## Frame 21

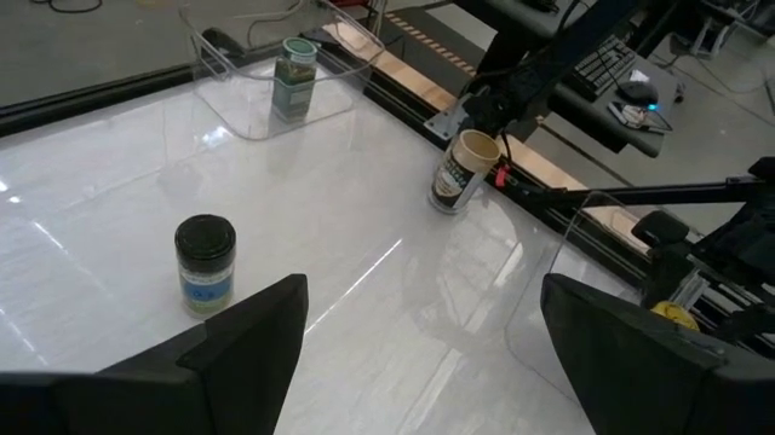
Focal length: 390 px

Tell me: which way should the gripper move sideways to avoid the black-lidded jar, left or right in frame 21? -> right
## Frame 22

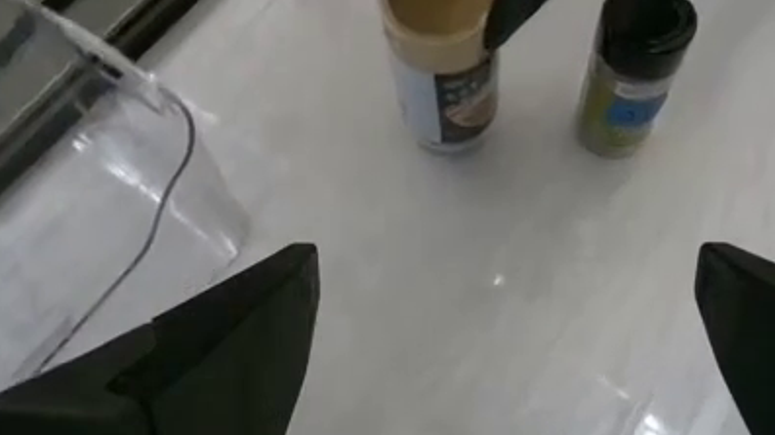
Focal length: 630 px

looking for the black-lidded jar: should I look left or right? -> right
